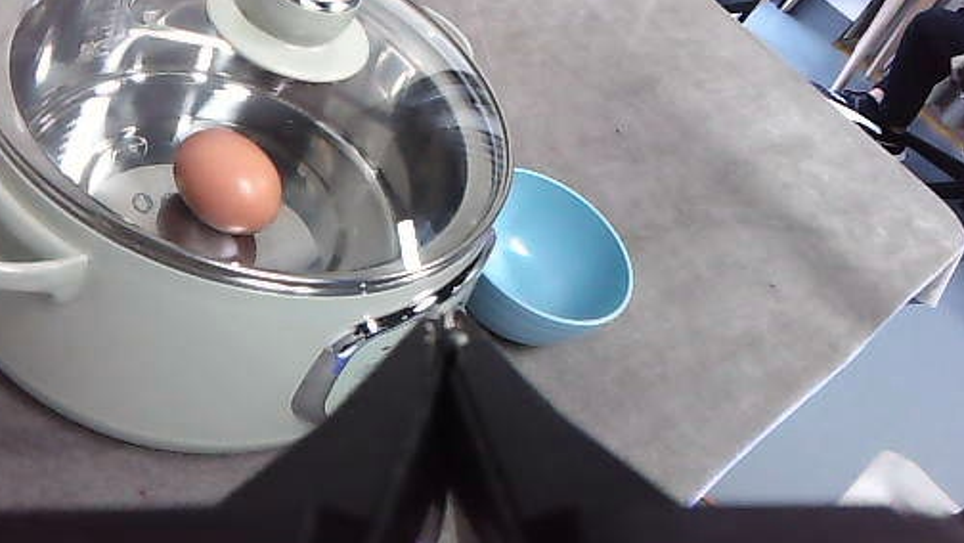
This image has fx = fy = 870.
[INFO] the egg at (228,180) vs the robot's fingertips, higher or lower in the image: Higher.
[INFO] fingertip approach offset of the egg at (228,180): 0.257 m.
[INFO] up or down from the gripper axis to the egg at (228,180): Down.
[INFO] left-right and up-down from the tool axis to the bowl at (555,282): Right 0.070 m; down 0.188 m.
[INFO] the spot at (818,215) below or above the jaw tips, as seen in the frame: Above.
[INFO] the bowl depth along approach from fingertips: 0.369 m.
